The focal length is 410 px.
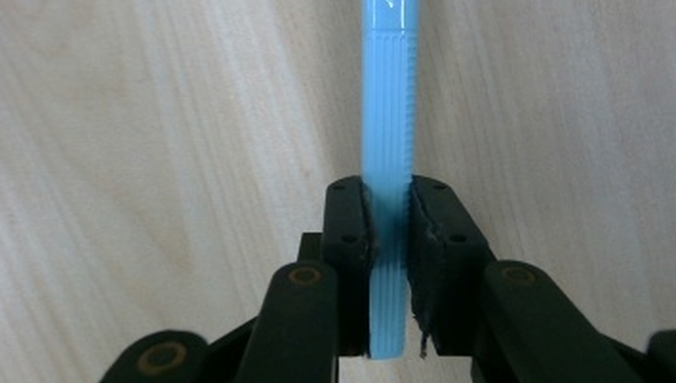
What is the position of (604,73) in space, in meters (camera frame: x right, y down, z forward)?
(0.073, -0.032, 0.109)

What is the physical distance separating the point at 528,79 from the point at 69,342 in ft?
0.555

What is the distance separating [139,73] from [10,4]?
1.73 inches

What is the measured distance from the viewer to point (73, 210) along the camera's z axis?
135 mm

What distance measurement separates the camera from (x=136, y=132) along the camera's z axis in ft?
0.420

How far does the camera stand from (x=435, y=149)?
0.389 ft

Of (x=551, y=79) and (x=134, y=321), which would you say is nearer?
(x=551, y=79)

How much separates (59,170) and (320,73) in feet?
0.291

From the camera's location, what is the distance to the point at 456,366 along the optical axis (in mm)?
128

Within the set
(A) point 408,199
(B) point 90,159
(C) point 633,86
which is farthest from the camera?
(B) point 90,159

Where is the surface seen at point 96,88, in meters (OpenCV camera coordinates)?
(-0.073, -0.031, 0.127)

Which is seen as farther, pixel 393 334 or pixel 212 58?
pixel 212 58

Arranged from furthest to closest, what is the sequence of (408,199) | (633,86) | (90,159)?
(90,159) → (633,86) → (408,199)

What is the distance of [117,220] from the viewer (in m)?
0.134

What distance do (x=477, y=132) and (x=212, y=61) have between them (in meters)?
0.079

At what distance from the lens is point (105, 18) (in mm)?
123

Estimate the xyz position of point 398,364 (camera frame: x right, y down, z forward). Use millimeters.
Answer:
(19, 55, 132)

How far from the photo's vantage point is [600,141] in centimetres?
11.3

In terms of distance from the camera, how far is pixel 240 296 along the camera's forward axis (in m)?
0.134

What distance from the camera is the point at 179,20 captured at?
12.0cm

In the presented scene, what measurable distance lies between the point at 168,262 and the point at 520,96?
0.388 ft

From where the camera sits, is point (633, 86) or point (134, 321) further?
point (134, 321)
